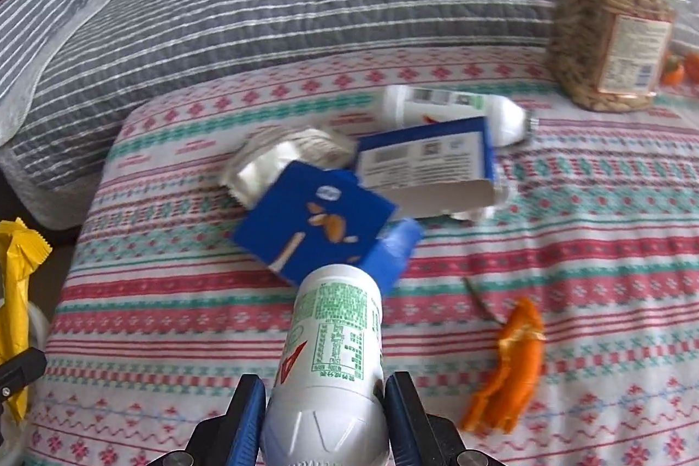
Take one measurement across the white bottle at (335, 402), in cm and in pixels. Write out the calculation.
Real size ≈ 3.3 cm
Edges: (266, 406), (382, 400)
Apparent size = √((382 − 266)² + (406 − 400)²) = 116 px
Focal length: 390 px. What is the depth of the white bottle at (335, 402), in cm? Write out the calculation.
Depth = focal length × real size ÷ apparent size = 390 × 3.3 ÷ 116 = 11.1 cm
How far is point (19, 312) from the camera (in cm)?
17.9
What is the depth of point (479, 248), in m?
0.241
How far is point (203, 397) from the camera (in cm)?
23.4
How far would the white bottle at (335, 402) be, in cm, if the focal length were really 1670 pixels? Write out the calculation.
Depth = focal length × real size ÷ apparent size = 1670 × 3.3 ÷ 116 = 47.5 cm
